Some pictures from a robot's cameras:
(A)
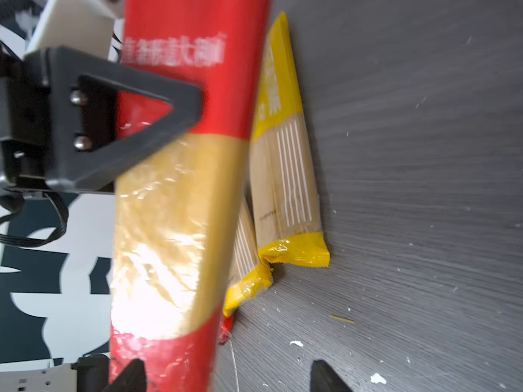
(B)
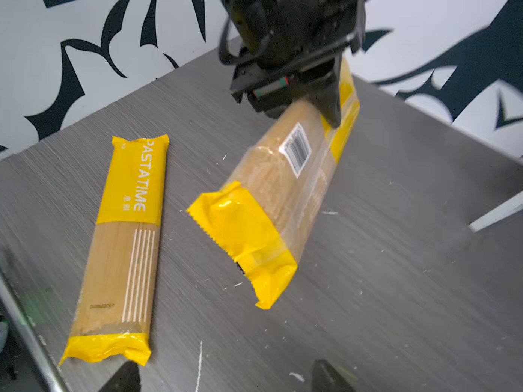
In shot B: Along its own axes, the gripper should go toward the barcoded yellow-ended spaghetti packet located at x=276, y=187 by 3.3 centimetres to the right and 3.5 centimetres up.
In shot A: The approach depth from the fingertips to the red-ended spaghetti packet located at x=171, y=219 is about 6.2 centimetres.
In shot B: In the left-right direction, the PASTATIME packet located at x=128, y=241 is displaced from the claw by 12.0 centimetres to the left.
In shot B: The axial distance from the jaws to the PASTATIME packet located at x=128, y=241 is 21.3 centimetres.
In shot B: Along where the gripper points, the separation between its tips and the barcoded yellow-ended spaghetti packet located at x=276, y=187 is 9.7 centimetres.
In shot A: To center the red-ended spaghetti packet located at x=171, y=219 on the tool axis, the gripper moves 2.9 centimetres to the left and 3.0 centimetres up.
